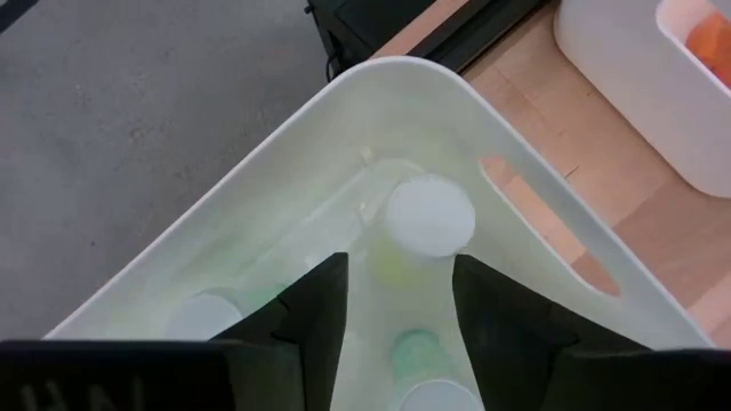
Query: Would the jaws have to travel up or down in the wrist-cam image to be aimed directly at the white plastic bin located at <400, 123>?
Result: up
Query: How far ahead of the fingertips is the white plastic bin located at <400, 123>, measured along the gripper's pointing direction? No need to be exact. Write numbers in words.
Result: four centimetres
